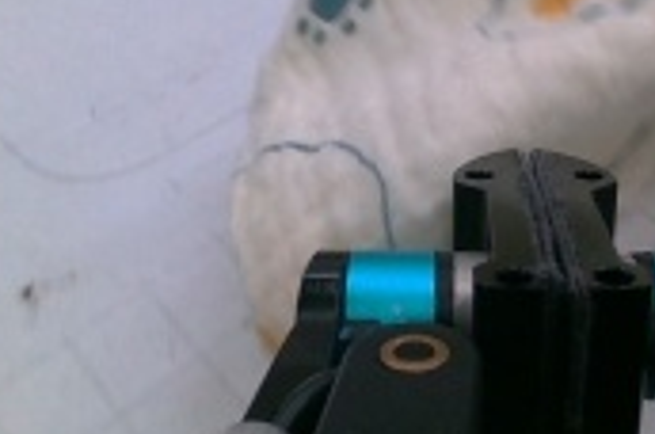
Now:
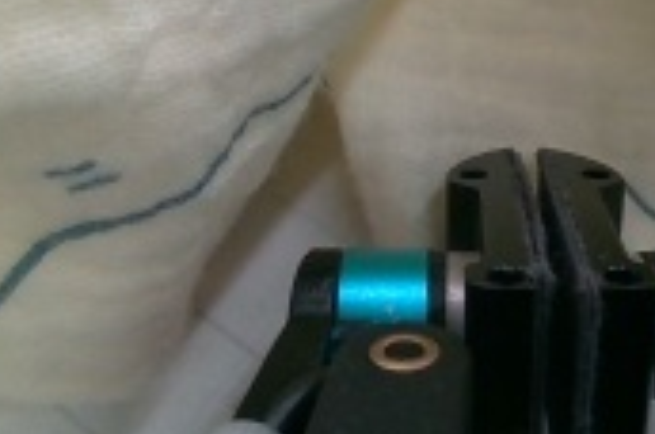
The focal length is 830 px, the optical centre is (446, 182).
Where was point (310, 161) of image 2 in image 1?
out of view
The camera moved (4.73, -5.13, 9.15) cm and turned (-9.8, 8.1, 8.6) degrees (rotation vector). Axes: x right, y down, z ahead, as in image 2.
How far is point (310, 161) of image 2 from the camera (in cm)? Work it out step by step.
In image 1: out of view, so can't triangulate
Estimated depth ≈ 10.9 cm
